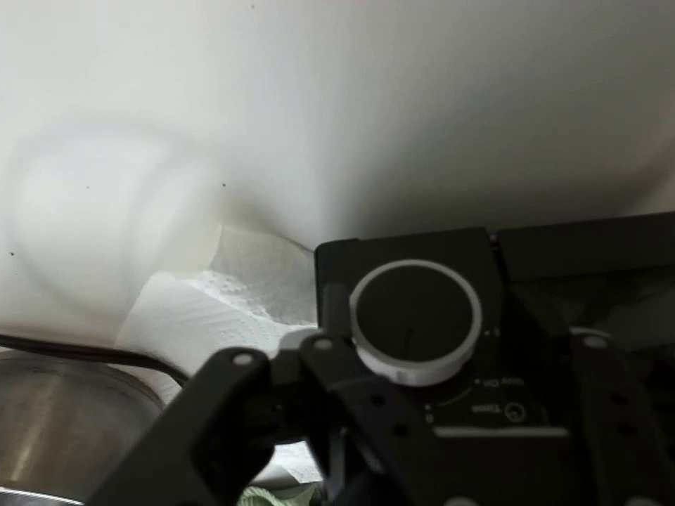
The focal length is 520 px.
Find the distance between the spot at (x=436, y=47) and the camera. 17.6 cm
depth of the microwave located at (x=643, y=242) 19.1 cm
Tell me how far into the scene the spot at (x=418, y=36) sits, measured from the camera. 17.4 cm
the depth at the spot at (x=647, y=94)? 19.1 cm
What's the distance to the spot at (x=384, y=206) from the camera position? 22.5 cm
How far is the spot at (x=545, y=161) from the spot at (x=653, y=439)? 14.6 cm
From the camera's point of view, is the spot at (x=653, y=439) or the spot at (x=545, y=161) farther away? The spot at (x=545, y=161)
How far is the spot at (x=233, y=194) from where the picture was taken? 21.7 cm
